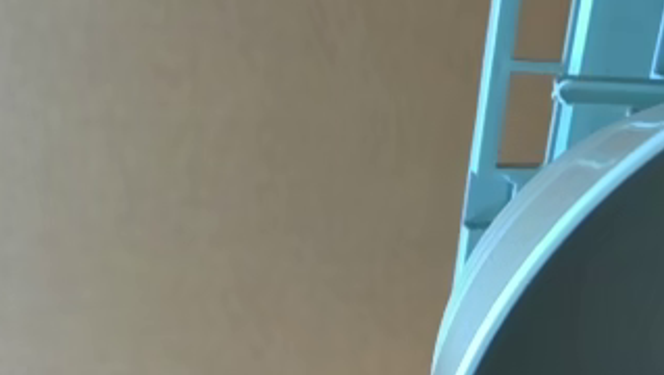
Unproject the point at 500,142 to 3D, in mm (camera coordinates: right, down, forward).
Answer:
(83, -22, 323)

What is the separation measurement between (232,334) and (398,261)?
11.2 cm

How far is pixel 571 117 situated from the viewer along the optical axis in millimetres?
311

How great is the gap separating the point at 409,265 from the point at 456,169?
0.069 m

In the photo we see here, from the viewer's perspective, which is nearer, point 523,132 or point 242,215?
point 523,132

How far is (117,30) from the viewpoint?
37.1 centimetres

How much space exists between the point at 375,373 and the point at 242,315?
9.9 cm

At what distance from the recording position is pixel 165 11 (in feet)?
1.222

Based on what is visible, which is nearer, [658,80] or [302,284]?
[658,80]

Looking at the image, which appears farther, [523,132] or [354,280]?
[354,280]

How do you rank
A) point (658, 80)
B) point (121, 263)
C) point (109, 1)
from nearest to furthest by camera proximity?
point (658, 80), point (109, 1), point (121, 263)

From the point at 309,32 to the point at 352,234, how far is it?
0.125 m

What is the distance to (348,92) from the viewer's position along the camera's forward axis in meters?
0.399

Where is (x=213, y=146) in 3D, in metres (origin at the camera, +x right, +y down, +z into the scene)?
(-0.065, -0.023, 0.395)

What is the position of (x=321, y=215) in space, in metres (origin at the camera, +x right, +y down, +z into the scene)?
(-0.005, 0.017, 0.417)

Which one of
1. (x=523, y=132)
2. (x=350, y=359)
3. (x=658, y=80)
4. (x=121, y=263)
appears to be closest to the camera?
(x=658, y=80)

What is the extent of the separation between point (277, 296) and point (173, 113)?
0.416ft

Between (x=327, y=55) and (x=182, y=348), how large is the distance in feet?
0.648

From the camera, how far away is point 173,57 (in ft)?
1.244

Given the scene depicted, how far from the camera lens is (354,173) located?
0.413 metres

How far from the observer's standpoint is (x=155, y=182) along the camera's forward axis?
396mm

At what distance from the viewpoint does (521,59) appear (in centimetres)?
30.4

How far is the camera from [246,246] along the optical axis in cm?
41.5
